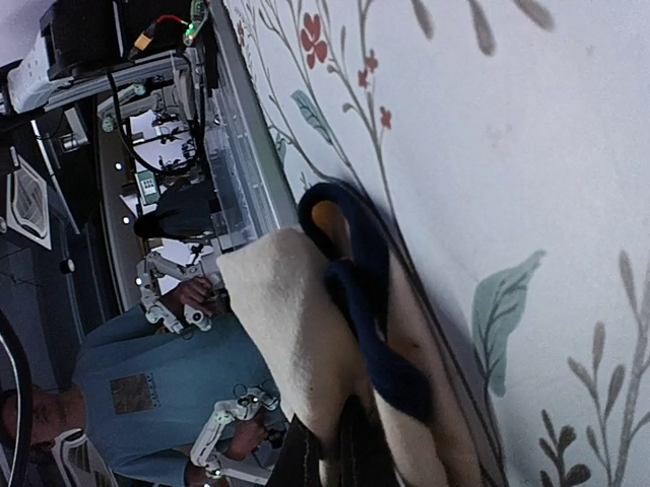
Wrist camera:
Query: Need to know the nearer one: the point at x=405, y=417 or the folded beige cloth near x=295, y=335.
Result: The point at x=405, y=417
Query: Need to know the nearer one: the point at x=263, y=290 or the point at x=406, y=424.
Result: The point at x=406, y=424
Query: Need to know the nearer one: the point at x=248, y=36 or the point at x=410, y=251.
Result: The point at x=410, y=251
